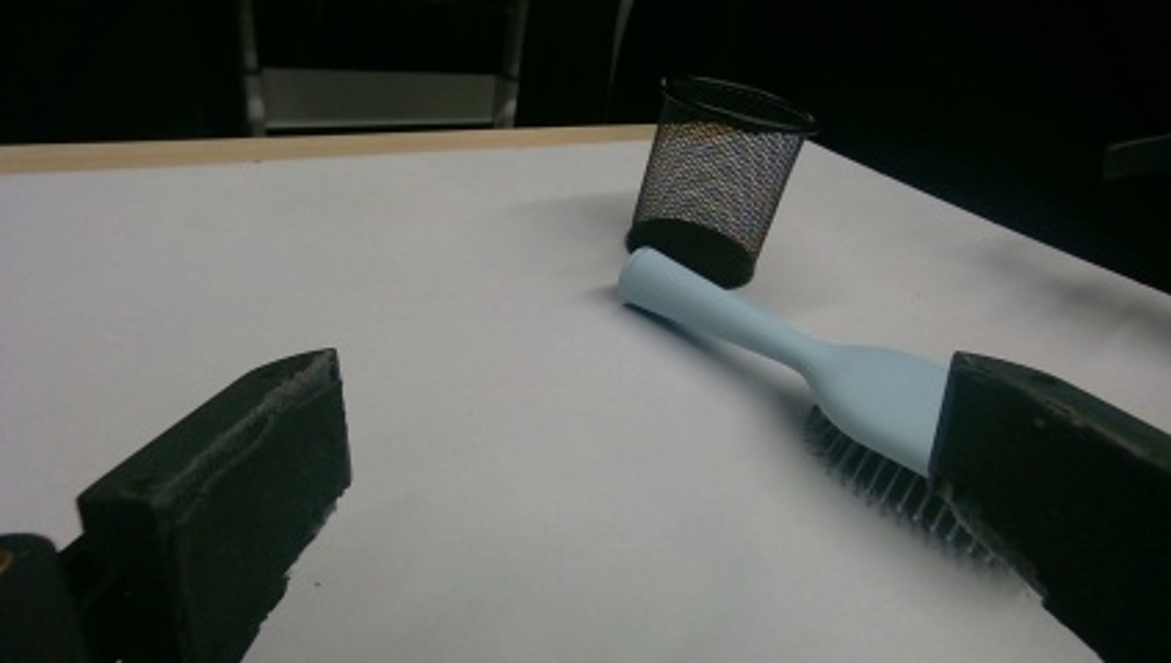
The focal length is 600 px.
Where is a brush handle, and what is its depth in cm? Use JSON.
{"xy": [664, 288], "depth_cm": 29.4}
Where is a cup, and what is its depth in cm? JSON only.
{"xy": [730, 136], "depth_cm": 30.1}
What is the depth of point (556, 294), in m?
0.313
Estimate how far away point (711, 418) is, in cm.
25.5
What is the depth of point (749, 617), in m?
0.181
